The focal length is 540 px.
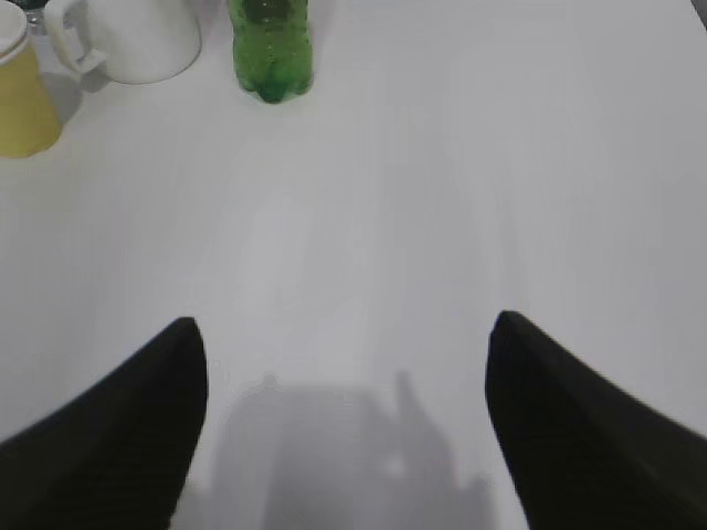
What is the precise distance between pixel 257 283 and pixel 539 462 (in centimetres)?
22.9

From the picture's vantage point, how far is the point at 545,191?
0.347 metres

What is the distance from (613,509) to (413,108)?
0.347 m

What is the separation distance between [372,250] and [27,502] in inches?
10.43

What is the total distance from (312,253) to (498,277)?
108 mm

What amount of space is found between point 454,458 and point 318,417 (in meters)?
0.066

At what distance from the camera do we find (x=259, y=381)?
274 mm

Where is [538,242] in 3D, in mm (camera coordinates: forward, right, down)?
(324, 109, -2)

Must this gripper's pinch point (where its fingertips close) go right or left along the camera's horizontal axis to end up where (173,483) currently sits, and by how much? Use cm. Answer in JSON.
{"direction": "left", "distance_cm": 3.3}

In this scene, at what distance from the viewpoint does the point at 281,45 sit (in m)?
0.360

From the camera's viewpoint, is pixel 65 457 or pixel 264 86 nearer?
pixel 65 457

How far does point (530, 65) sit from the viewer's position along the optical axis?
0.418 m

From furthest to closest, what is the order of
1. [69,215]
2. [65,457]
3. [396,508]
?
[69,215] > [396,508] > [65,457]

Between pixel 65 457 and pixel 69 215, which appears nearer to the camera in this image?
pixel 65 457

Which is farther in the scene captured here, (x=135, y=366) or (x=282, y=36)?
(x=282, y=36)

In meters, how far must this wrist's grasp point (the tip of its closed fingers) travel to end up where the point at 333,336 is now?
0.169

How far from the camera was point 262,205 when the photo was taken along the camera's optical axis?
33.8 centimetres

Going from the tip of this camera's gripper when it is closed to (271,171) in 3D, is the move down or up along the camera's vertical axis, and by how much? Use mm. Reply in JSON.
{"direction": "up", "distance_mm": 73}

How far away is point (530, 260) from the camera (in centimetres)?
31.6

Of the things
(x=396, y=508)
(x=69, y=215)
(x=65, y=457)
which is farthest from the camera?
(x=69, y=215)

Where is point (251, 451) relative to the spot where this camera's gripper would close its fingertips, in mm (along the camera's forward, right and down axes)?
(133, -48, 71)

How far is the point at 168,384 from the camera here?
0.321 ft

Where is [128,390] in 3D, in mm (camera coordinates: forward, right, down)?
(88, -37, 23)

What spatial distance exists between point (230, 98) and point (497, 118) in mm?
192

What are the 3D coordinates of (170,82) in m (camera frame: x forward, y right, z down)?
(0.402, -0.136, -0.120)

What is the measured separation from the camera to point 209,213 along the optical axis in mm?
334

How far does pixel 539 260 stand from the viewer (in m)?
0.316
